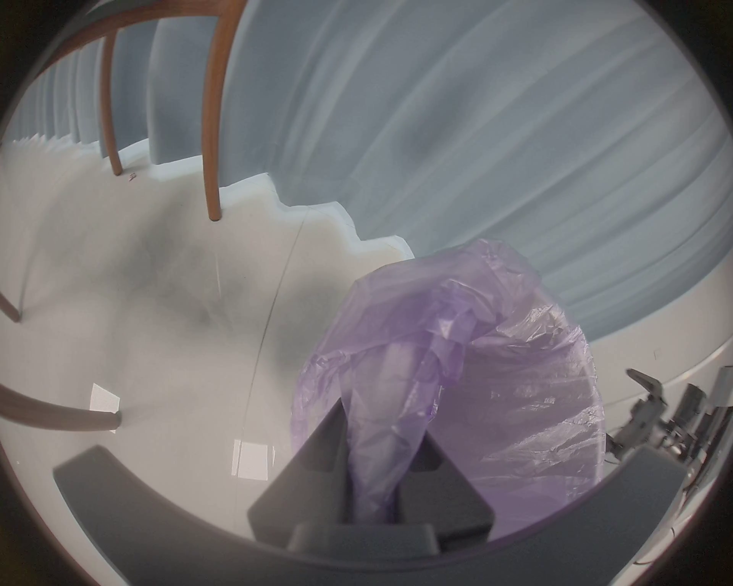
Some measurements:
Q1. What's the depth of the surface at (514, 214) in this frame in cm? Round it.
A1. About 46cm

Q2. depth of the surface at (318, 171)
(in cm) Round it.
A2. About 37cm

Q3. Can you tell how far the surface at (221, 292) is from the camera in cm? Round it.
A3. About 31cm

